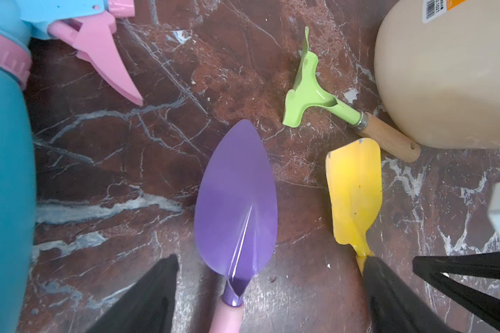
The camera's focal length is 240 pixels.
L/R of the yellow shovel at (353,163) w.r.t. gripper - Right
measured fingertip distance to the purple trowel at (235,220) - 0.064 metres
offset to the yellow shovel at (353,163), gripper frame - Right by 0.078 metres, then down by 0.037 metres, then forward by 0.126 metres
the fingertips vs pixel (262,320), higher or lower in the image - Higher
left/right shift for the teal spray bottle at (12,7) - Left by 0.128 metres
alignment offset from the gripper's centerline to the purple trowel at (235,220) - Left by 0.021 metres, then down by 0.029 metres
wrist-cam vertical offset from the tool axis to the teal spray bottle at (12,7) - Up by 0.086 metres
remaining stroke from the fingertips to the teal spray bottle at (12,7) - 0.072 metres
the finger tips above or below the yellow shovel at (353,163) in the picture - Below
